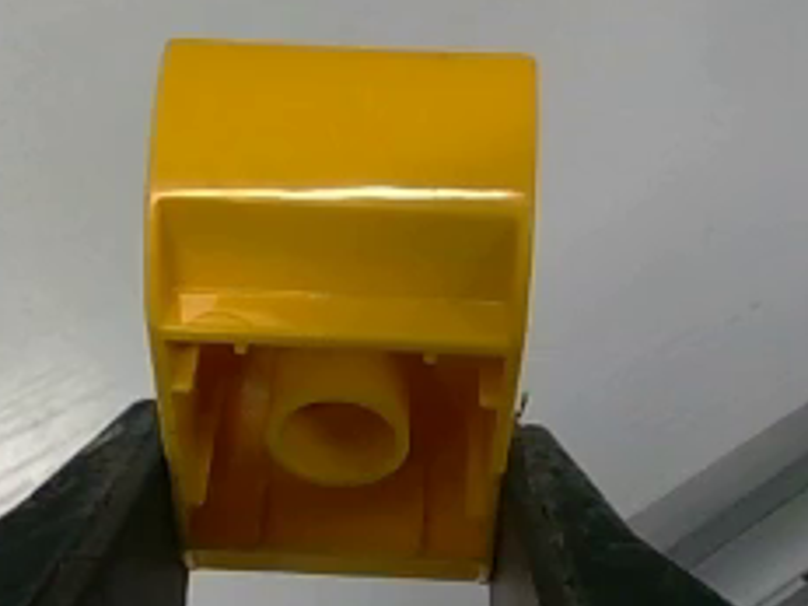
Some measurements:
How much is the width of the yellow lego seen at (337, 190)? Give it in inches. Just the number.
1.3
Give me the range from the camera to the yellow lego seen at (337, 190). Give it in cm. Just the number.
11.2
